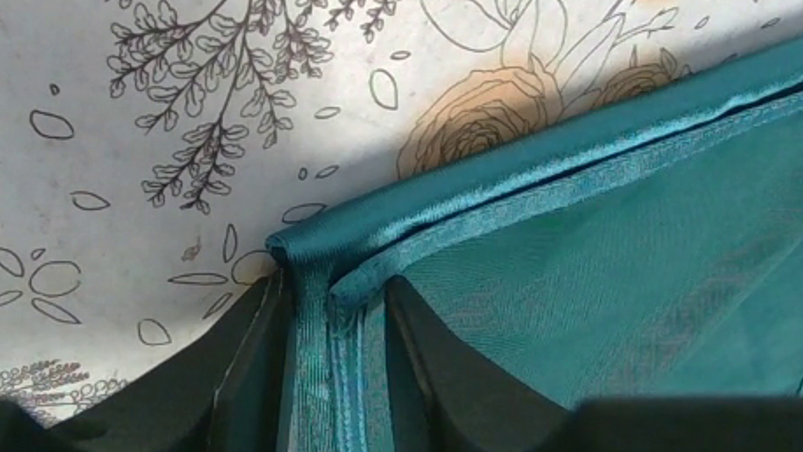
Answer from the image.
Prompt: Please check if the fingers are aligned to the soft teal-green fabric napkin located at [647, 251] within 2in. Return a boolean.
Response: false

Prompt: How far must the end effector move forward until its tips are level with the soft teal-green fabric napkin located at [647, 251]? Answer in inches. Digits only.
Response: 1.3

